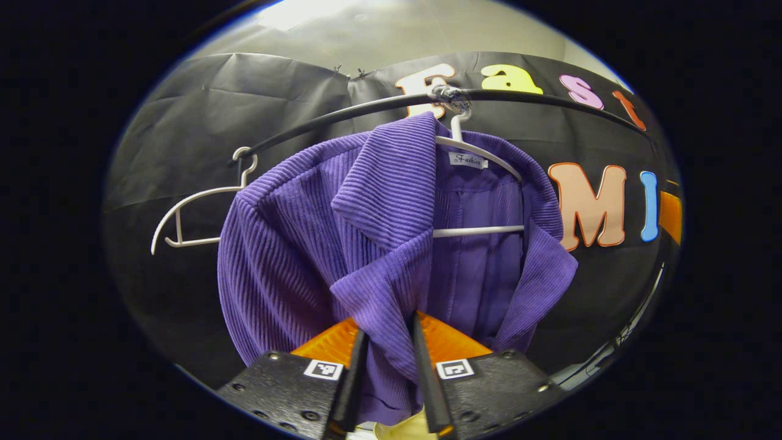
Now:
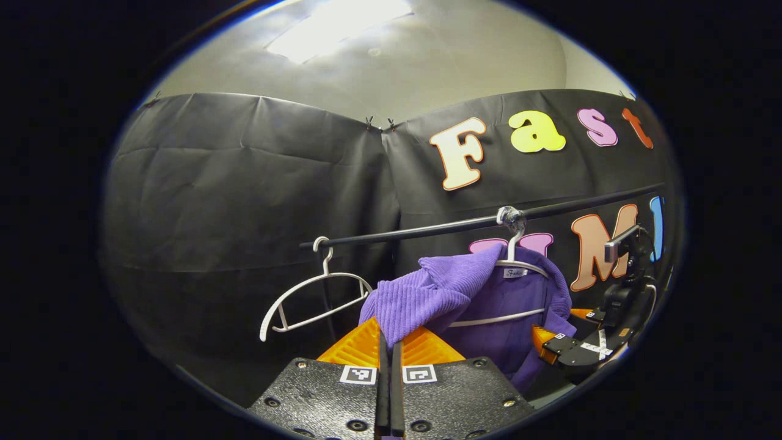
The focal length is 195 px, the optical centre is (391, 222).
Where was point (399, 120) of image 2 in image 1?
[370, 70]
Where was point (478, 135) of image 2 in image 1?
[446, 78]
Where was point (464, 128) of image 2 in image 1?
[431, 72]
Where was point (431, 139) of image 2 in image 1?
[397, 82]
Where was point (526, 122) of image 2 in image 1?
[501, 73]
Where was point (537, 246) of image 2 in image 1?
hidden
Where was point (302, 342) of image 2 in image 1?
hidden
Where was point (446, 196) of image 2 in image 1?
hidden
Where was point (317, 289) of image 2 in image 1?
hidden
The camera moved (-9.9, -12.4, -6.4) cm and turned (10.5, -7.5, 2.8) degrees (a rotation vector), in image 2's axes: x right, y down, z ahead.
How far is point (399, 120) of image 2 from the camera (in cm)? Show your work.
Match in image 1: (370, 70)
Lens distortion: too large to triangulate
Depth ≈ 100.7 cm
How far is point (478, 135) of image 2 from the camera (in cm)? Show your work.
Match in image 1: (446, 78)
Lens distortion: too large to triangulate
Depth ≈ 67.9 cm
